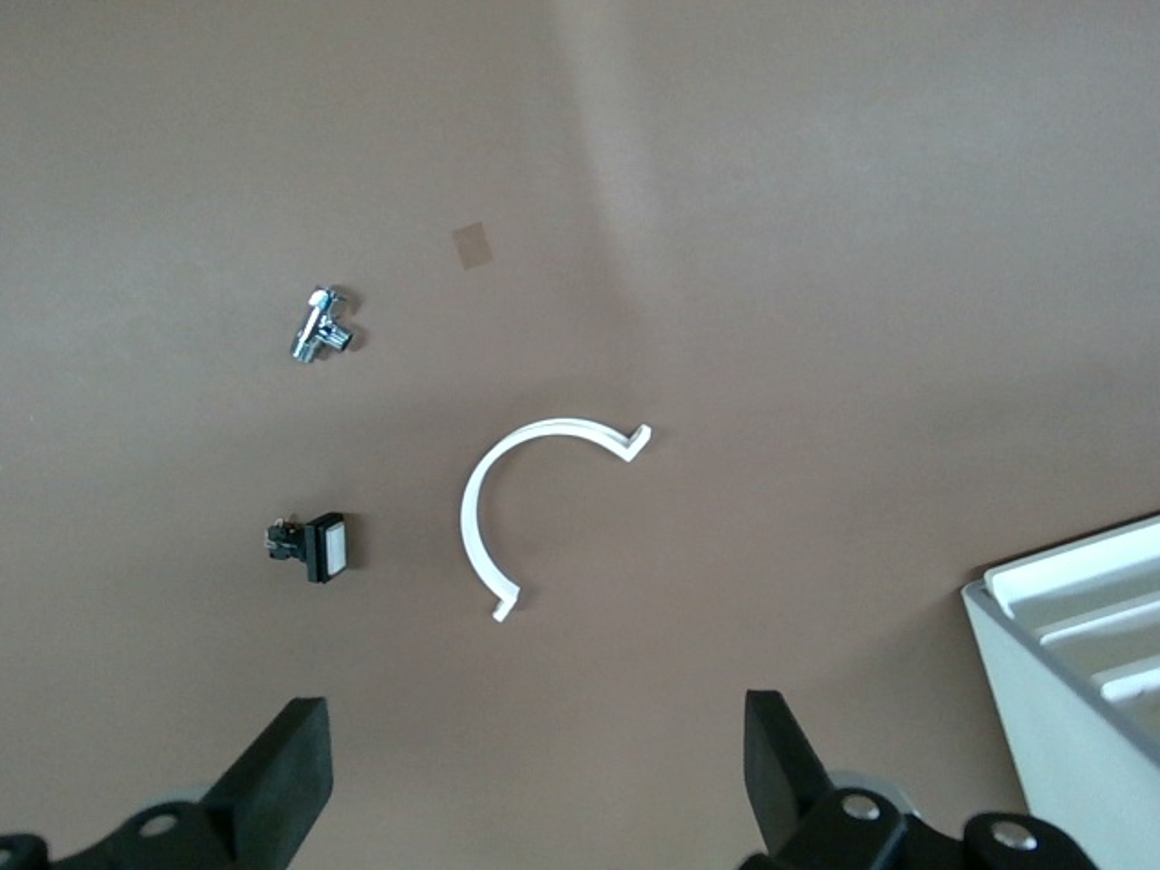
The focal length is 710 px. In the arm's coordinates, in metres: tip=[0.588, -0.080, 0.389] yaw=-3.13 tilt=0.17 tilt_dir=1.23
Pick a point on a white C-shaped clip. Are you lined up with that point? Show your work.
White C-shaped clip: at (599, 434)
Where the gripper would land: (600, 398)
Error right in the picture ≈ -0.001 m
Error up in the picture ≈ -0.026 m
Picture right, in the arm's axes = (cos(yaw), sin(yaw)) = (cos(-3.13), sin(-3.13)) = (-1.000, -0.012)
Picture up, in the arm's axes = (-sin(yaw), cos(yaw)) = (0.012, -1.000)
Move = error right · picture right + error up · picture up = -0.001 · (-1.000, -0.012) + (-0.026) · (0.012, -1.000) = (0.001, 0.026) m
Target = tip + move = (0.588, -0.080) + (0.001, 0.026) = (0.589, -0.054) m
Length of the move = √(0.001² + 0.026²) = 0.026 m
Lined up (within 0.02 m)? 0.026 ≥ 0.02, so no
